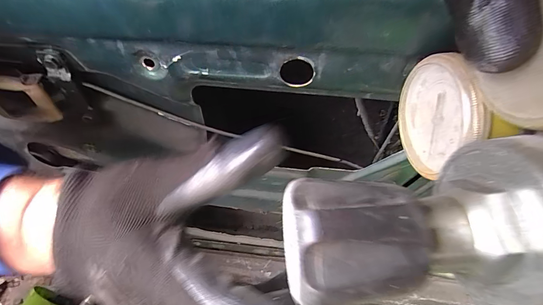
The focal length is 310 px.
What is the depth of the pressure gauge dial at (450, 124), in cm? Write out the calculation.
Edge pixels: (435, 53), (435, 179)
Real span ≈ 7.4 cm
Span in the image = 179 − 53 = 126 px
Depth = focal length × real span / span in the image = 310 × 7.4 / 126 = 18.2 cm
